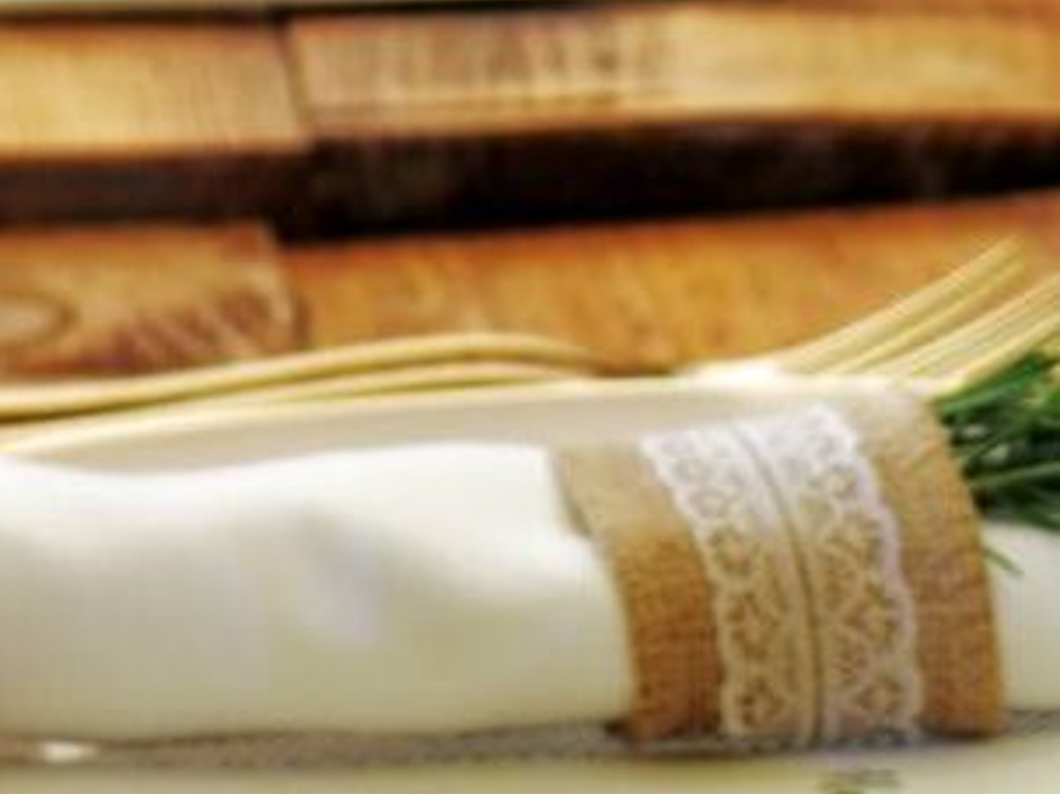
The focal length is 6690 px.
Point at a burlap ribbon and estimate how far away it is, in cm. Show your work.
Pixel: (795, 575)
Endpoints: (571, 501), (995, 638)
Apparent size = √((995 − 571)² + (638 − 501)²) = 446 px
Actual size ≈ 6.1 cm
Depth = focal length × actual size ÷ apparent size = 6690 × 6.1 ÷ 446 = 91.5 cm
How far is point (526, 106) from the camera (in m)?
1.135
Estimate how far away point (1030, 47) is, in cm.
116.7
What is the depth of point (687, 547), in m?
0.919
